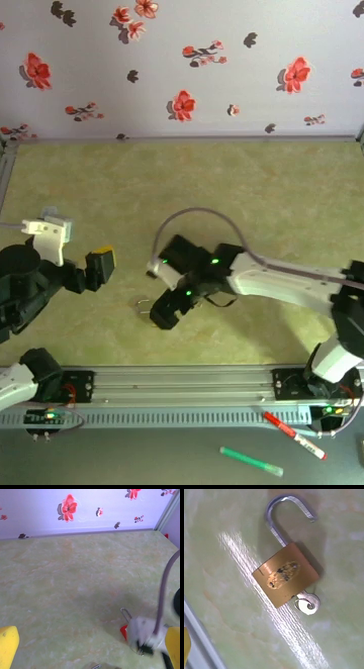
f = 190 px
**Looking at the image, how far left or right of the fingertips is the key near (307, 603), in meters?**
Approximately 0.025 m right.

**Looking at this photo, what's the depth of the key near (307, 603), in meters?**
Roughly 0.169 m.

